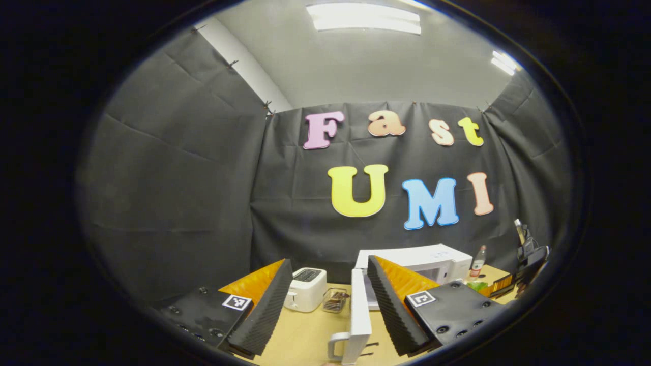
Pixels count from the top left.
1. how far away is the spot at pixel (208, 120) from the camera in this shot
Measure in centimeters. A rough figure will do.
68 centimeters.
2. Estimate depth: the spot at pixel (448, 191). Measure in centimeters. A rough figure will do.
78 centimeters.
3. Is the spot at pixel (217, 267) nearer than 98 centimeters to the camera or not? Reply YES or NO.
YES.
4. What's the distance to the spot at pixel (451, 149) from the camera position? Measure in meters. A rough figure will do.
0.86 meters.
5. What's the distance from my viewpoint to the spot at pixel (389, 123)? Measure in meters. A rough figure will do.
1.02 meters.
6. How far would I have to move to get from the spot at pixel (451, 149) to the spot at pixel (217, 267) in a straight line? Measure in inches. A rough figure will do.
65 inches.
